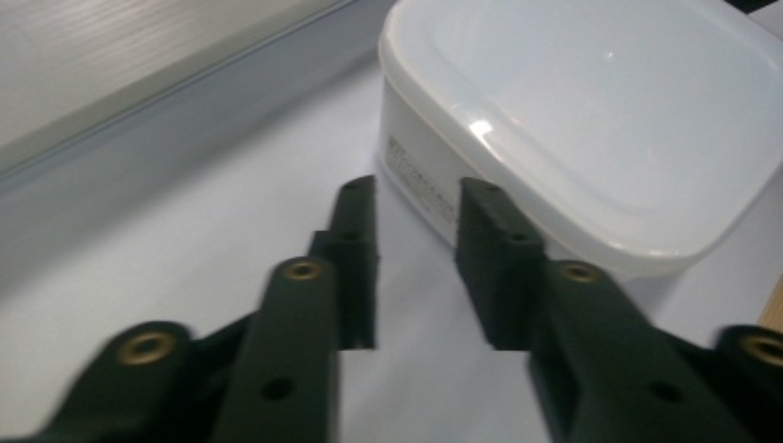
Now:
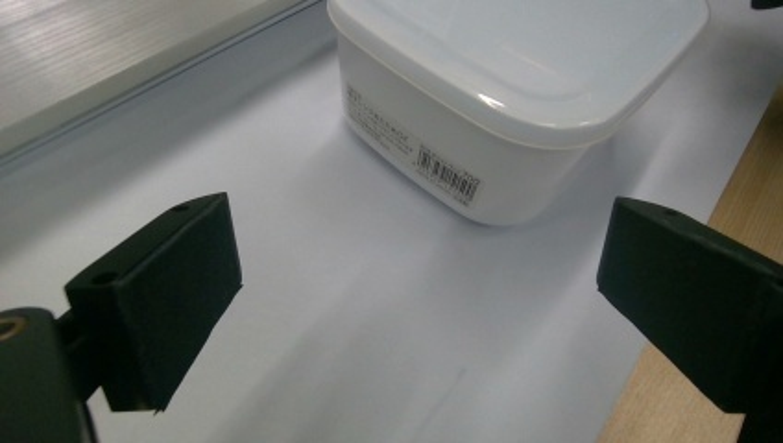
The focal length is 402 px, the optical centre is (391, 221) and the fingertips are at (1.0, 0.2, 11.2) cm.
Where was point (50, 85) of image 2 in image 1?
[52, 94]
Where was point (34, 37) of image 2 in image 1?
[31, 31]
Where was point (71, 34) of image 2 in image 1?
[74, 29]
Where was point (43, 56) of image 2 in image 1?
[42, 56]
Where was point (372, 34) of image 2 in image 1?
[432, 100]
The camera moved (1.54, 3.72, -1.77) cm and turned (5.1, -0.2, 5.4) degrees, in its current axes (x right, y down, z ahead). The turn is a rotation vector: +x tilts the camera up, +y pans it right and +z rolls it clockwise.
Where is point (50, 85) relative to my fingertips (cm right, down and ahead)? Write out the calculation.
Same point in image 1: (52, 94)
Lens distortion: small
Corrected for the turn = (52, 94) rotated by (-5.1, 0.2, -5.4) degrees = (53, 164)
Parallax in y = 164 − 85 = 79 px
Pixels from centre = 164 − 221 = -57 px
Depth = (focal length × move down − pixels from centre × move ahead) / parallax = (402 × 3.72 − (-57) × (-1.77)) / 79 = (1495.44 − 100.89) / 79 = 1394.55 / 79 = 17.7 cm
Right of the camera ≈ -15.2 cm
Down from the camera ≈ -6.1 cm
From the fingertips = (right, down, depth) − fingertips = (-15.2, -6.1, 17.7) − (1.0, 0.2, 11.2) = (-16.2, -6.3, 6.5) cm
Between the fingers? no
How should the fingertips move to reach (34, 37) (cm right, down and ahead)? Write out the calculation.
Same point in image 1: (31, 31)
Lens distortion: small
Corrected for the turn = (31, 31) rotated by (-5.1, 0.2, -5.4) degrees = (31, 106)
Parallax in y = 106 − 37 = 69 px
Pixels from centre = 106 − 221 = -115 px
Depth = (focal length × move down − pixels from centre × move ahead) / parallax = (402 × 3.72 − (-115) × (-1.77)) / 69 = (1495.44 − 203.55) / 69 = 1291.89 / 69 = 18.7 cm
Right of the camera = (x − centre x) × depth / focal length = (34 − 391) × 18.7 / 402 = -16.6 cm
Down from the camera = (y − centre y) × depth / focal length = (37 − 221) × 18.7 / 402 = -8.6 cm
From the fingertips = (right, down, depth) − fingertips = (-16.6, -8.6, 18.7) − (1.0, 0.2, 11.2) = (-17.6, -8.8, 7.5) cm
Between the fingers? no
